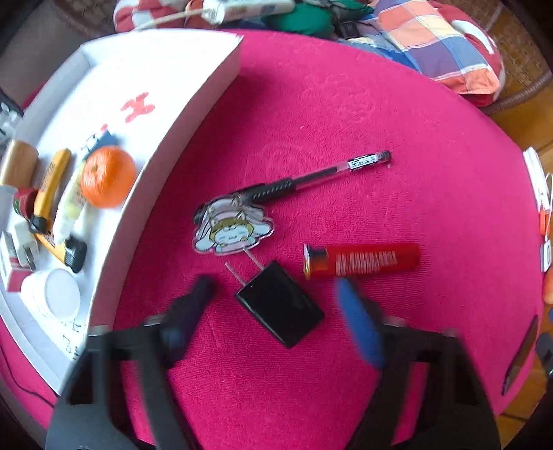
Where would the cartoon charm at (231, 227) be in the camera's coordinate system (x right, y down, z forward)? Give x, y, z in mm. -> (-22, 1, 107)
